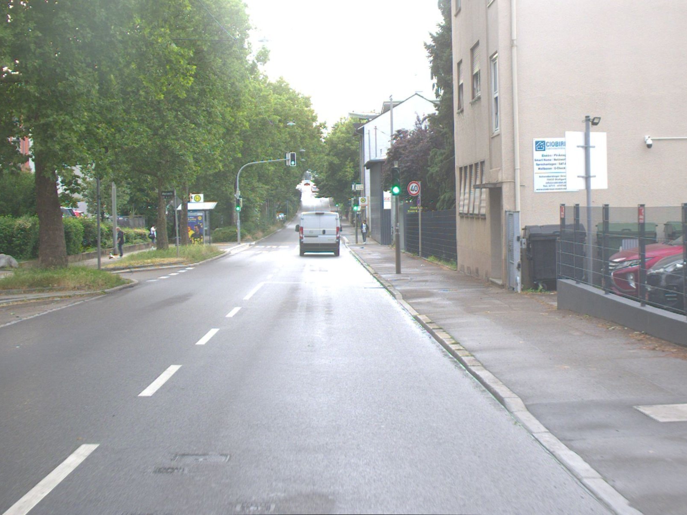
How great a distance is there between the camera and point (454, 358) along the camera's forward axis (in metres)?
17.9

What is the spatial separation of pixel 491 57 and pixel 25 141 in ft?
38.4

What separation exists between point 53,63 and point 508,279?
1168cm

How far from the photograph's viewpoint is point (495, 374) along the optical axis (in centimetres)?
1521

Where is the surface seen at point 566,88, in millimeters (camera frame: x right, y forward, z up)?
(4996, 32958, 3762)

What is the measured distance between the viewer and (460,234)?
162 feet

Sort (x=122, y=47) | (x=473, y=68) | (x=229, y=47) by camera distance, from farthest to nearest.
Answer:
(x=229, y=47) → (x=473, y=68) → (x=122, y=47)

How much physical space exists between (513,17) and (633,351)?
17120mm

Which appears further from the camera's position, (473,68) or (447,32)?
(447,32)

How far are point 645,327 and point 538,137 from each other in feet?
45.7

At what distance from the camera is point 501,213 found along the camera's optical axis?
119 feet

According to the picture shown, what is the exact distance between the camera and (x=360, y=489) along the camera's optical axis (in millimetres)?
8997

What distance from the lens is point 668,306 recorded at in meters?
18.5

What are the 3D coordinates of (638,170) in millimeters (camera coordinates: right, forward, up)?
(6638, 33066, 1955)

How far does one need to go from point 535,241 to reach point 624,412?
19.9m

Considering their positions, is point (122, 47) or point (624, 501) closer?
point (624, 501)

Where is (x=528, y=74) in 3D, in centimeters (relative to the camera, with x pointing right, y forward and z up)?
(413, 3288, 407)

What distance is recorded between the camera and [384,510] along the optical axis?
8.20m

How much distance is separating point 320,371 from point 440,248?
4278 centimetres

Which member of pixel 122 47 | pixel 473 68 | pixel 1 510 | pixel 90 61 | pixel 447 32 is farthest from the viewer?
pixel 447 32

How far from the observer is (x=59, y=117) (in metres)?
33.5

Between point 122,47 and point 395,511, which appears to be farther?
point 122,47

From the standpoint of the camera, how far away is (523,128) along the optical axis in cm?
3300
